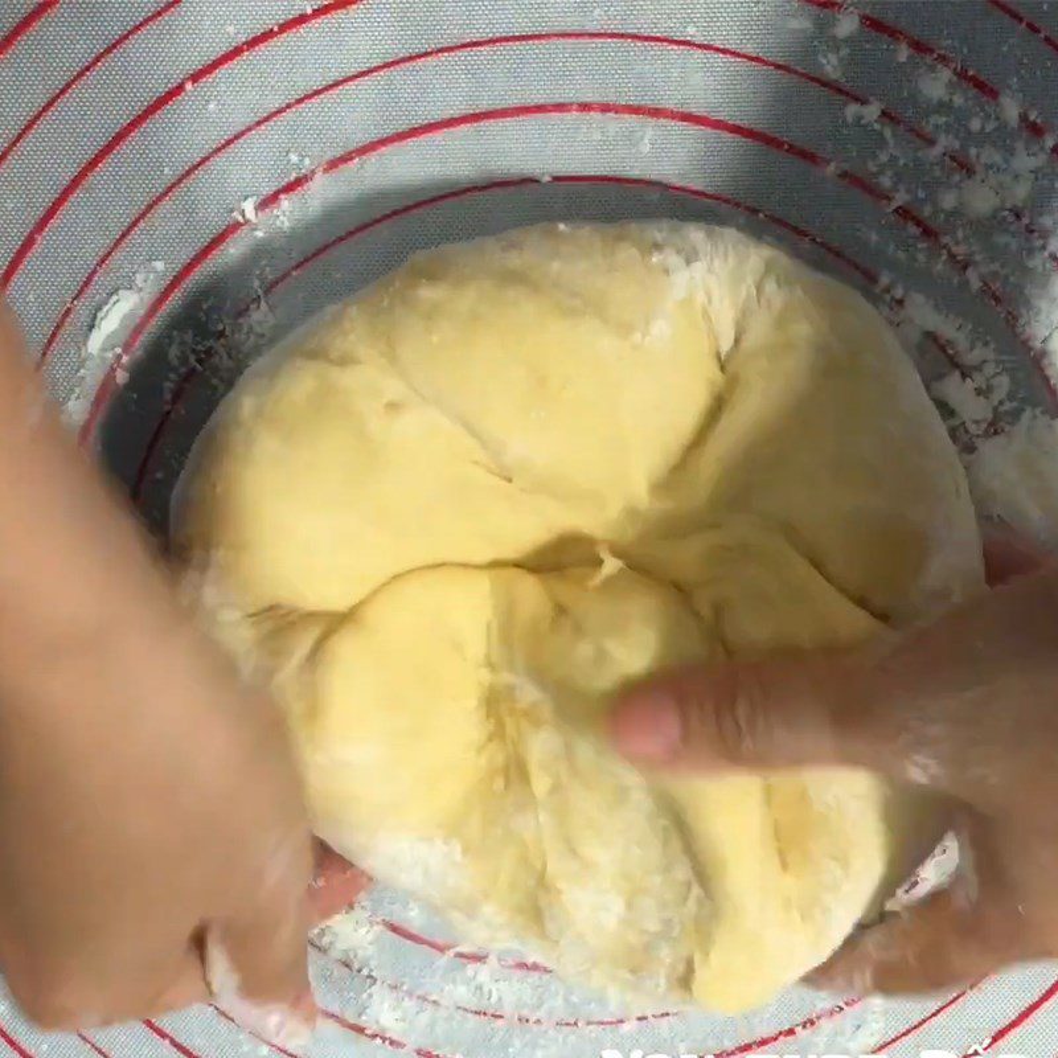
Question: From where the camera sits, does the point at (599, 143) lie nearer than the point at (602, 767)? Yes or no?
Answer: No.

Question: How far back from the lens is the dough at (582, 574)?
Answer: ~39.3 centimeters.

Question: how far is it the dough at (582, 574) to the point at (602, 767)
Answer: ~3.9 centimeters.

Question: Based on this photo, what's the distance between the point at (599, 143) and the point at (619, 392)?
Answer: ~9.8 centimeters.

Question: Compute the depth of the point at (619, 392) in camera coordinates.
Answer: ~38.0 centimeters.

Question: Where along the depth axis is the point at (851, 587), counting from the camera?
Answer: ~38.0 centimeters.

